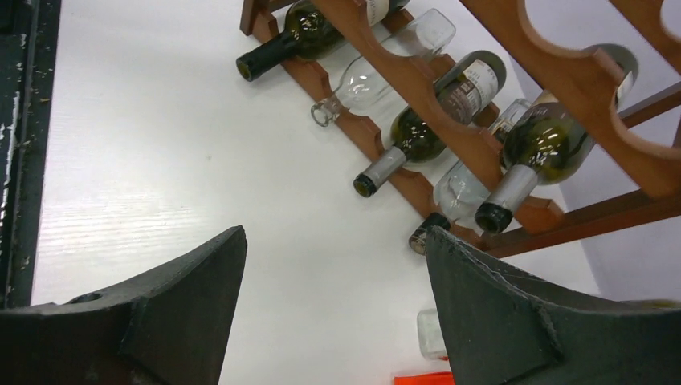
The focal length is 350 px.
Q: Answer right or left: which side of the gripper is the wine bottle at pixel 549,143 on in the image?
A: Right.
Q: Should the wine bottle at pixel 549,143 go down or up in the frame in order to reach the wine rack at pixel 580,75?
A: Up.
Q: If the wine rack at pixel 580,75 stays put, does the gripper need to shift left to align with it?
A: No.
